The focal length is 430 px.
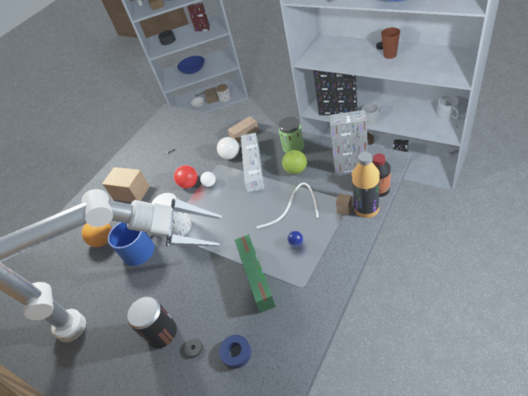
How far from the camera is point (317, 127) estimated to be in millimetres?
2523

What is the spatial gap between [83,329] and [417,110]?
5.915 feet

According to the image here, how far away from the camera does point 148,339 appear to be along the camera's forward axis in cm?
91.1

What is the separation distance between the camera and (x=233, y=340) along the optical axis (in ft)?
2.980

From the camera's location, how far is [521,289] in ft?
5.774

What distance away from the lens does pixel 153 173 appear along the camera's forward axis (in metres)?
1.346

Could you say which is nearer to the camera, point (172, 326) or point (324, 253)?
point (172, 326)

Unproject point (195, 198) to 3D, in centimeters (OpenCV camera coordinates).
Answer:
(-19.7, 0.1, 123.4)

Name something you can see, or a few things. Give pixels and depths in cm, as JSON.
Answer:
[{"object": "ball", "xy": [228, 148], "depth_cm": 126.9}, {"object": "box", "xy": [252, 162], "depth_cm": 122.8}]

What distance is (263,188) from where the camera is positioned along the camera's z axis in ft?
3.950

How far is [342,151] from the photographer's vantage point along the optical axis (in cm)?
112.7

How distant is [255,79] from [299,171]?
2.144m

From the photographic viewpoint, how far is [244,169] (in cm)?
121.6

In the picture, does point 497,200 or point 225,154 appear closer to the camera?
point 225,154

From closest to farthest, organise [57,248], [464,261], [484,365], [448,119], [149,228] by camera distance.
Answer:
[149,228]
[57,248]
[484,365]
[464,261]
[448,119]

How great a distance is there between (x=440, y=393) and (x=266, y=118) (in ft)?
6.199

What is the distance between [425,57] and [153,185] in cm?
134.4

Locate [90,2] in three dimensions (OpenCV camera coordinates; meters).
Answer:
(-1.983, -2.228, 4.873)
